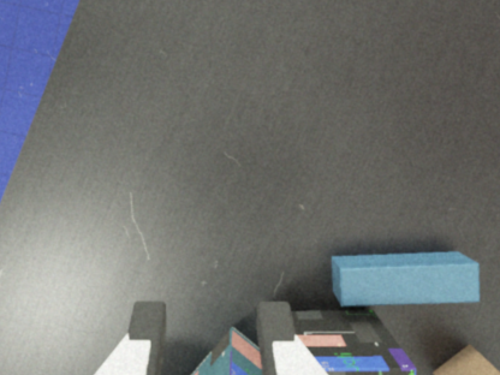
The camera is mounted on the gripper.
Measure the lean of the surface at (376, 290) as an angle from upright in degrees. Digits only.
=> 90
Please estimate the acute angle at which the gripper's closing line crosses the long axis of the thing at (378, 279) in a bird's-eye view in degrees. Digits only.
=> 3
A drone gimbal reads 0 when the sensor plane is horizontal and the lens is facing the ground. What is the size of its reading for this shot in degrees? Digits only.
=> 7
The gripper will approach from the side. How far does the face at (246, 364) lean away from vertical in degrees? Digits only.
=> 0
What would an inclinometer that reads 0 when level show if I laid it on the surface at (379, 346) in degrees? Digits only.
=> 90
